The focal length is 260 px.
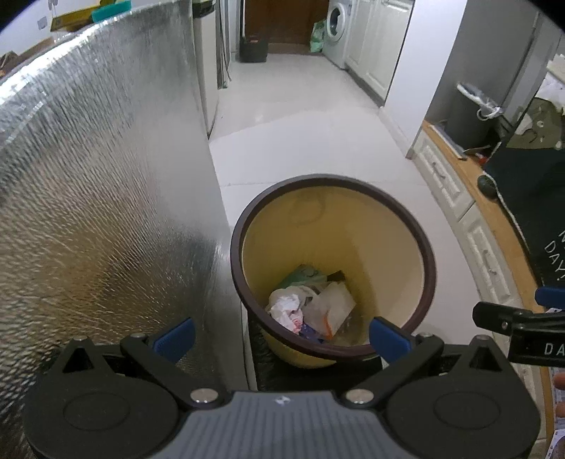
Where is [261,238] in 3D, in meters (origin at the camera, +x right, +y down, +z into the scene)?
(-0.028, -0.027, 0.371)

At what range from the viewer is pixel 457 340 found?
761 millimetres

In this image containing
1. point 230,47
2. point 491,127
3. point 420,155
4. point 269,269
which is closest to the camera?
point 269,269

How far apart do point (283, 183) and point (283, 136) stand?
104.6 cm

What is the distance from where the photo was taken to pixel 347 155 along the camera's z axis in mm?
1208

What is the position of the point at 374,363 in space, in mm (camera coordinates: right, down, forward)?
(189, 216, 485)

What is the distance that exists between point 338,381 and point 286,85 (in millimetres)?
1883

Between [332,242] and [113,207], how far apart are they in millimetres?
372

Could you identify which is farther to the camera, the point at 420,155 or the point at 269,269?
the point at 420,155

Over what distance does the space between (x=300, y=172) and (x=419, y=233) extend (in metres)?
0.88

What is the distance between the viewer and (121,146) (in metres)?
0.15

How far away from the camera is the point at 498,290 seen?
74.1 centimetres

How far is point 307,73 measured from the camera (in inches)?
71.22

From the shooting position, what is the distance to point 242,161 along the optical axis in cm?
112.6

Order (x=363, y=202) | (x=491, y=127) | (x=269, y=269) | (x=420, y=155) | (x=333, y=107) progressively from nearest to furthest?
(x=363, y=202)
(x=269, y=269)
(x=491, y=127)
(x=420, y=155)
(x=333, y=107)

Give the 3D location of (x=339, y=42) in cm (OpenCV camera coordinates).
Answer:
(52.7, -198.2, 178.2)

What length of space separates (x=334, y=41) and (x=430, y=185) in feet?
6.16

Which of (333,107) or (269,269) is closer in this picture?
(269,269)

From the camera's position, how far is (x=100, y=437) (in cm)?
3.7

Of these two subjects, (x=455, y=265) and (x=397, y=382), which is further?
(x=455, y=265)

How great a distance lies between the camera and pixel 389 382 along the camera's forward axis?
0.215 ft

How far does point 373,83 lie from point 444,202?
1090 mm

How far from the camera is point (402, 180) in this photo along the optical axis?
1.15 metres
